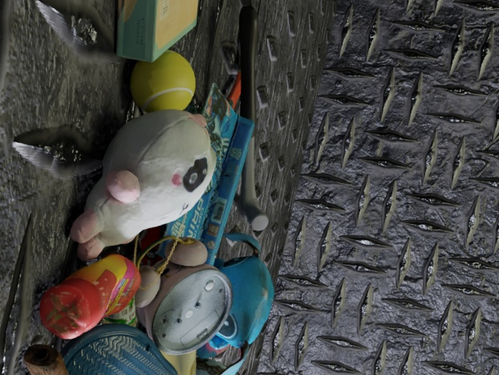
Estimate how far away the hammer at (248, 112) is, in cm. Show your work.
Edge pixels: (242, 6), (256, 233)
Actual span across the view ≈ 32.9 cm
Span in pixels = sqrt((256 - 242)^2 + (233 - 6)^2) = 227 px
Focal length ≈ 740 px
Depth = focal length * actual span / span in pixels = 740 * 32.9 / 227 = 107.3 cm
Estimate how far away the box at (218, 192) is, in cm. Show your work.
Edge pixels: (215, 86), (169, 235)
Actual span across the view ≈ 20.5 cm
Span in pixels = sqrt((215 - 169)^2 + (235 - 86)^2) = 156 px
Depth = focal length * actual span / span in pixels = 740 * 20.5 / 156 = 97.2 cm
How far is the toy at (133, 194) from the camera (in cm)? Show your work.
Edge pixels: (70, 229), (216, 158)
Actual span across the view ≈ 15.6 cm
Span in pixels = sqrt((216 - 70)^2 + (229 - 158)^2) = 162 px
Depth = focal length * actual span / span in pixels = 740 * 15.6 / 162 = 71.3 cm
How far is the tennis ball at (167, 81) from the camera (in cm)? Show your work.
Edge pixels: (130, 81), (195, 81)
Actual span across the view ≈ 6.5 cm
Span in pixels = 195 - 130 = 65 px
Depth = focal length * actual span / span in pixels = 740 * 6.5 / 65 = 74.0 cm
